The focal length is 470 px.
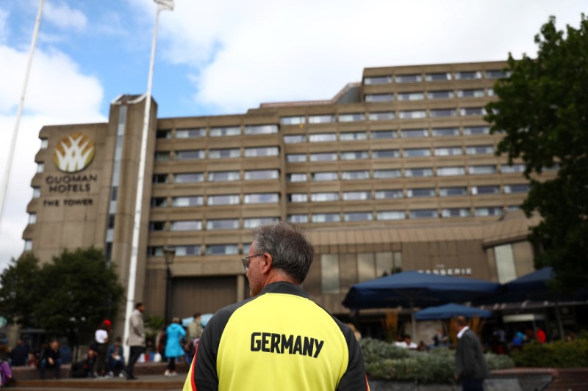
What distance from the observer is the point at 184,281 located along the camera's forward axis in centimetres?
4834

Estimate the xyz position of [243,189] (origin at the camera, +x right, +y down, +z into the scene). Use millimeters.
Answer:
(-5451, -637, 50719)

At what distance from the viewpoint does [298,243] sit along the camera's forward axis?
204 centimetres

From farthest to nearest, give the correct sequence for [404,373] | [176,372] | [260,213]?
[260,213], [176,372], [404,373]

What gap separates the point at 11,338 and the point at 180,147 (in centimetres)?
2545

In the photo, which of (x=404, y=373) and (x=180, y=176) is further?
(x=180, y=176)

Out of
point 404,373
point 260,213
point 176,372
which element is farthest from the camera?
point 260,213

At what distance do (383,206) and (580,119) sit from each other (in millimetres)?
37944

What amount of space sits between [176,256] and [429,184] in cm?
2893

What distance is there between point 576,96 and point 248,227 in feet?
124

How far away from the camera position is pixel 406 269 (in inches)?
1630

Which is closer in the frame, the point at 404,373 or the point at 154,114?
the point at 404,373

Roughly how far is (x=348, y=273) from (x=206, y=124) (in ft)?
81.4

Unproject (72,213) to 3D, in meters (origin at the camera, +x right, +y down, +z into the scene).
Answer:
(-22.93, 1.90, 48.47)

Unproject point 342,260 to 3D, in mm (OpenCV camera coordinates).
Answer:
(4359, 5768, 41781)

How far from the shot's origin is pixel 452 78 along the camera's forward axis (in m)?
59.3

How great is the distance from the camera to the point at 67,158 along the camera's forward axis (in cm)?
5028

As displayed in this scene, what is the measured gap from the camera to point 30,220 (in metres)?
49.0

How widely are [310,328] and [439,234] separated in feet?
144

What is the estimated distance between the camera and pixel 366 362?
8.84m

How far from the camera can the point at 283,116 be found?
191 feet

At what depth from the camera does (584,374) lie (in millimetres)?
8664
